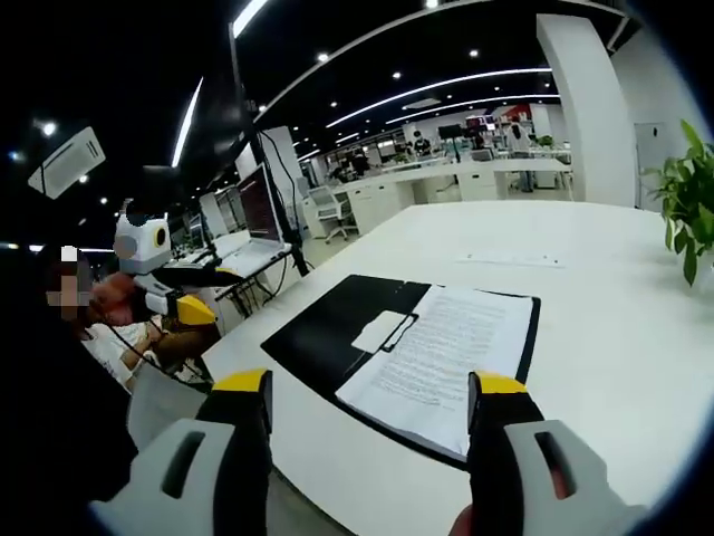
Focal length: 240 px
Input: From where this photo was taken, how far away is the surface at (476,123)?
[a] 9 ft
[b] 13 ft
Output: b
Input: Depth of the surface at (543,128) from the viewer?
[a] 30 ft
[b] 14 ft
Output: b
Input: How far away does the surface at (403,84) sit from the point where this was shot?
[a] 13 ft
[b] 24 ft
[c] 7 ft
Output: a
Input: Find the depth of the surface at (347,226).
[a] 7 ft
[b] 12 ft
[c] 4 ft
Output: b
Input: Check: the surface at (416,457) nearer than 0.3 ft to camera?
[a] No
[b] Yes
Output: a
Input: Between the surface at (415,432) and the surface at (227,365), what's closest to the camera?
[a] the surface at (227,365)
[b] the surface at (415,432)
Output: b
